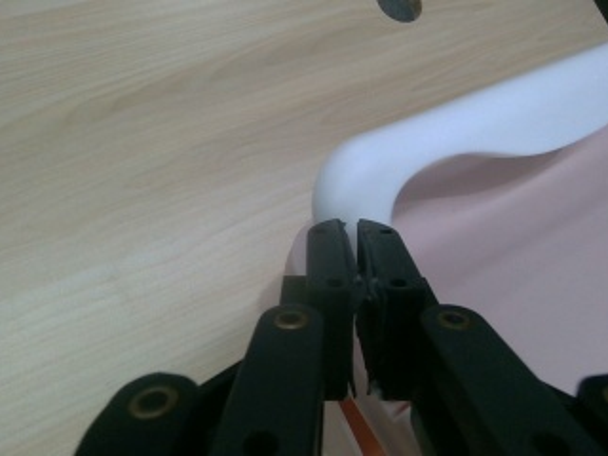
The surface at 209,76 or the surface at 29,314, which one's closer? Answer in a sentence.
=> Of the surface at 29,314 and the surface at 209,76, the lower depth value goes to the surface at 29,314.
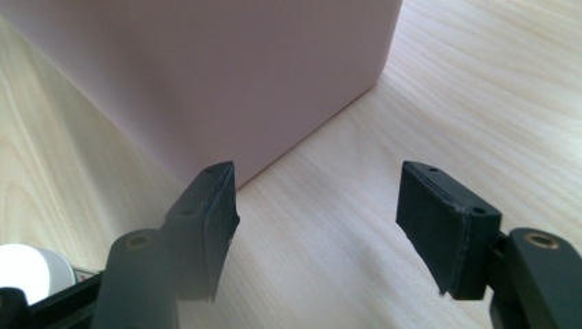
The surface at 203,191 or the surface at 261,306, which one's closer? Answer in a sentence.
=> Of the surface at 261,306 and the surface at 203,191, the lower depth value goes to the surface at 203,191.
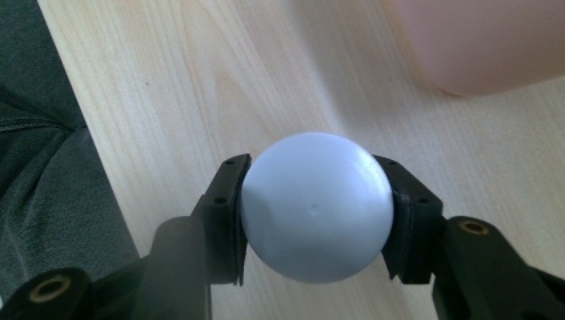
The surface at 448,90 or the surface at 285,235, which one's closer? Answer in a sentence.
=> Of the surface at 285,235 and the surface at 448,90, the lower depth value goes to the surface at 285,235.
